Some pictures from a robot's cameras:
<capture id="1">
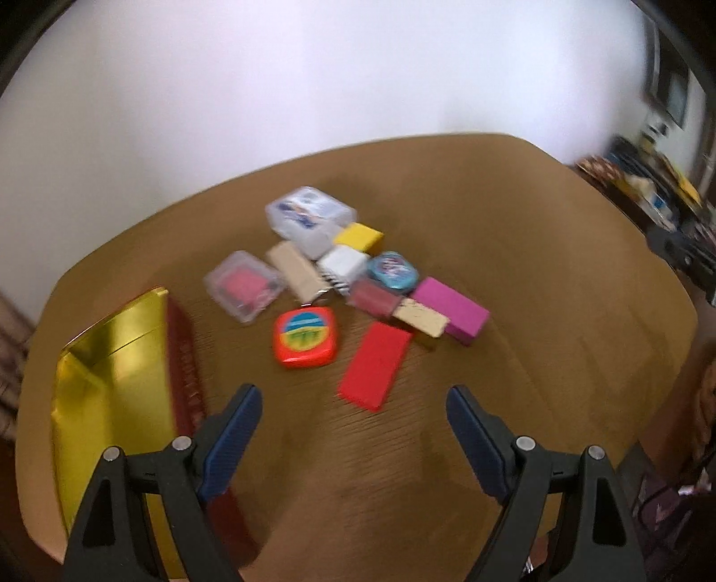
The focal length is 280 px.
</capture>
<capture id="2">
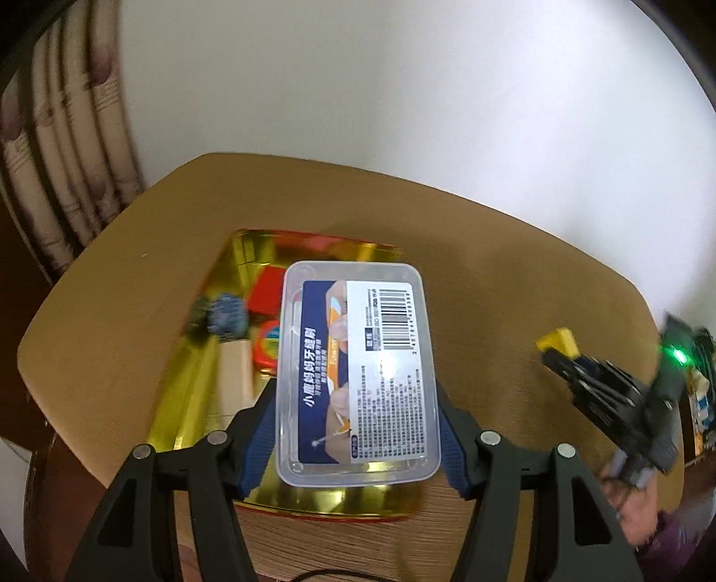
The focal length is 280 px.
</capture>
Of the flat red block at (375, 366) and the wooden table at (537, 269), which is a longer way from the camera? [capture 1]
The wooden table, I'd say.
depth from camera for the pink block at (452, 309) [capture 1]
I'd say 21.1 cm.
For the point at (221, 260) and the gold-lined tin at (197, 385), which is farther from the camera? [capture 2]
That would be the point at (221, 260).
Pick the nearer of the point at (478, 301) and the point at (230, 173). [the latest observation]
That's the point at (478, 301).
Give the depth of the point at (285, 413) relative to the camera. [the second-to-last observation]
Estimated at 19.5 cm.
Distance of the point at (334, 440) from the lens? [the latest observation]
8.9 cm.
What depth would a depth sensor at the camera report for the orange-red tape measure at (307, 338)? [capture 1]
20.7 cm.
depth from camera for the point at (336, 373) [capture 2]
I'd say 9.9 cm.
